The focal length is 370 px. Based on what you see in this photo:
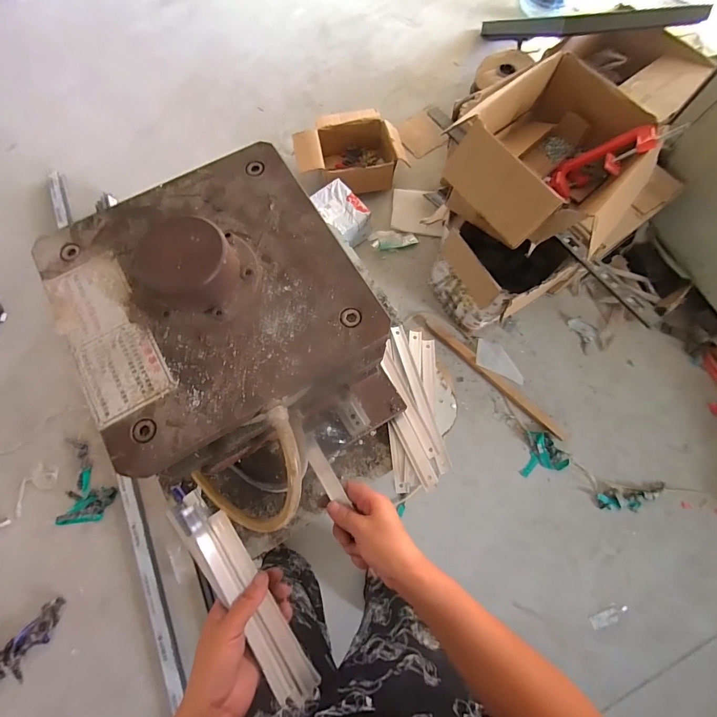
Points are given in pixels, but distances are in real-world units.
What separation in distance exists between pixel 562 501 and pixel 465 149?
1218 mm

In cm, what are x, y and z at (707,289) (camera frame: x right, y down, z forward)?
(139.3, -27.6, 147.1)

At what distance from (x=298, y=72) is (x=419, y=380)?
2095mm

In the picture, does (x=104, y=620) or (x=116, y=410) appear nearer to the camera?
(x=116, y=410)

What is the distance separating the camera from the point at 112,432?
0.860 ft

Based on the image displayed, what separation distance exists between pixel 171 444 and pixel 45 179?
2135mm

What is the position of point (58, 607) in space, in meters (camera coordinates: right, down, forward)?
(-0.990, 0.822, 1.215)

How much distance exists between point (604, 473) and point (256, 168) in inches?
62.08

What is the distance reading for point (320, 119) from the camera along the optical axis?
1.671m

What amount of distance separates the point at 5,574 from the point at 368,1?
3.047 m

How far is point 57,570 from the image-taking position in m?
1.265

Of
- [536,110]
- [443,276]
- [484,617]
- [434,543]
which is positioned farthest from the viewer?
[443,276]

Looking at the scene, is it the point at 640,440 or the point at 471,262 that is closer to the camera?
the point at 471,262

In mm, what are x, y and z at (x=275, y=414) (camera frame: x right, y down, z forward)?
(-60, 40, 267)

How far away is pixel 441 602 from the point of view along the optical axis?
354 millimetres

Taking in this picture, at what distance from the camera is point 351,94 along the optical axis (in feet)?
6.294

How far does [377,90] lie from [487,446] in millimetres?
1855

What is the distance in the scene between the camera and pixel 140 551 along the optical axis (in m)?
1.233

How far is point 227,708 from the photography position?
1.096 feet

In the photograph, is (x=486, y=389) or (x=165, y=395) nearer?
(x=165, y=395)

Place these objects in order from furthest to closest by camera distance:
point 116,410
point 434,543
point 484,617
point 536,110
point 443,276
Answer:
point 443,276 → point 434,543 → point 536,110 → point 484,617 → point 116,410

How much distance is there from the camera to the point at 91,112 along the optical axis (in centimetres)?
177.7

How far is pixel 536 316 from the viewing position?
154.2 centimetres
